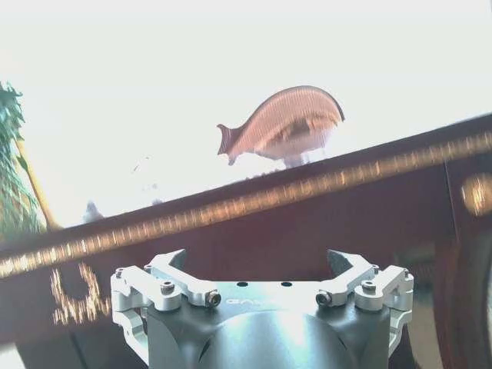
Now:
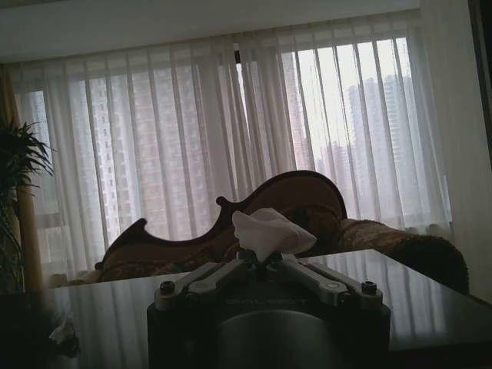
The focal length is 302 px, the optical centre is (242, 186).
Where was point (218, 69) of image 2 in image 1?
out of view
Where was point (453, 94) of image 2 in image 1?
out of view
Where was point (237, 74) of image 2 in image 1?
out of view
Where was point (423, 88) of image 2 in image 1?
out of view
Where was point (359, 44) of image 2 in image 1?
out of view
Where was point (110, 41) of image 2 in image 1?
out of view
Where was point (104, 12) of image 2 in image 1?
out of view
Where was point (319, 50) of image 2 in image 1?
out of view
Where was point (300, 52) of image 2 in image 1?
out of view
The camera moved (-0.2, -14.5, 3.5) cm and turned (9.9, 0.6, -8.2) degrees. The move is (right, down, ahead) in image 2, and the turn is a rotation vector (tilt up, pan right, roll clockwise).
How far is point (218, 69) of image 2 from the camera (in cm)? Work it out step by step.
In image 1: out of view, so can't triangulate
Depth by eye ≈ 264.4 cm
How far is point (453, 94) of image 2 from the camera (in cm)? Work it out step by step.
In image 1: out of view, so can't triangulate
Depth by eye ≈ 191.9 cm
